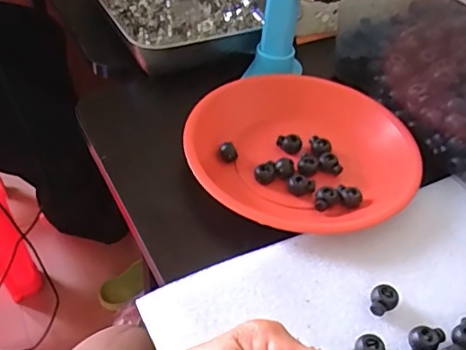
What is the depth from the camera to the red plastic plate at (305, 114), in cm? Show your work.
Opposite edges: (184, 153), (421, 153)
Real size across the line of sight ≈ 20.9 cm
Size in pixels = 421 − 184 = 237 px
Focal length ≈ 510 px
Depth = focal length × real size / size in pixels = 510 × 20.9 / 237 = 45.0 cm
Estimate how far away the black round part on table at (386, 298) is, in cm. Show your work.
Opposite edges: (381, 284), (381, 316)
Real size across the line of sight ≈ 2.2 cm
Size in pixels = 316 − 284 = 32 px
Depth = focal length × real size / size in pixels = 510 × 2.2 / 32 = 35.1 cm
